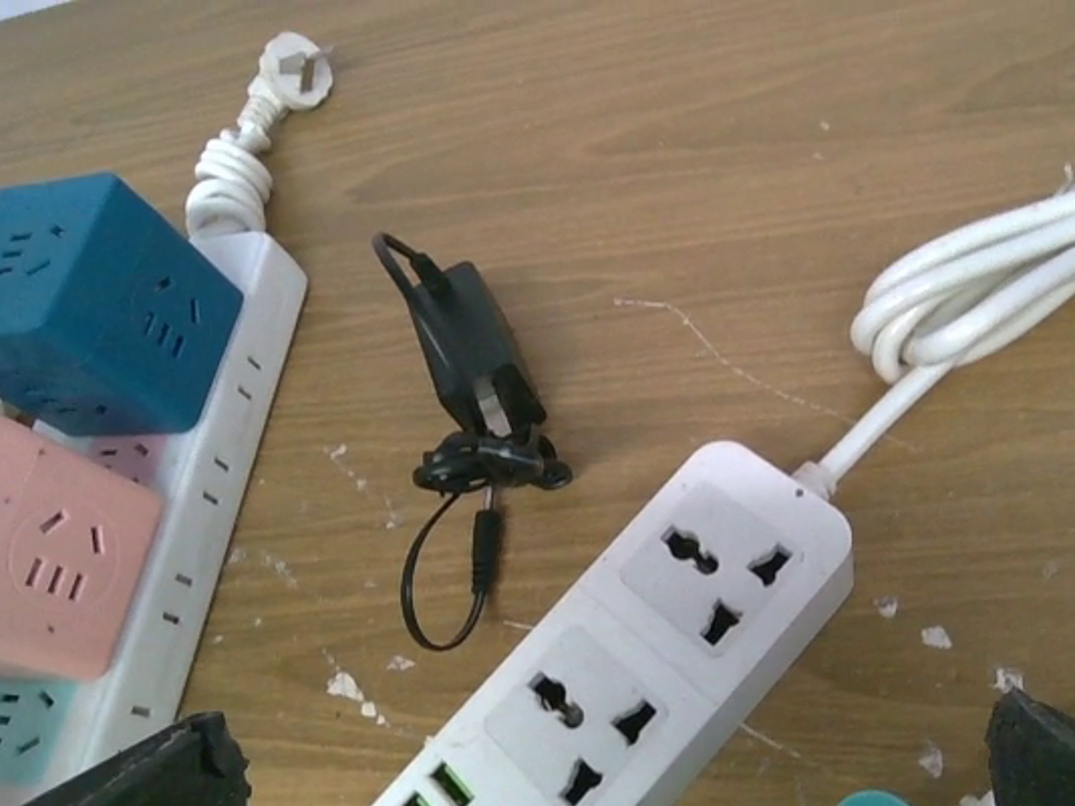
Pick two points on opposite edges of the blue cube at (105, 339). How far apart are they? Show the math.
Real size ≈ 8.4 cm
Endpoints: (105, 174), (105, 436)
Size in the image = 436 − 174 = 262 px
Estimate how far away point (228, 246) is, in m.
0.301
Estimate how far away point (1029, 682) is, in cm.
19.3
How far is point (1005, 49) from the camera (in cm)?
28.4
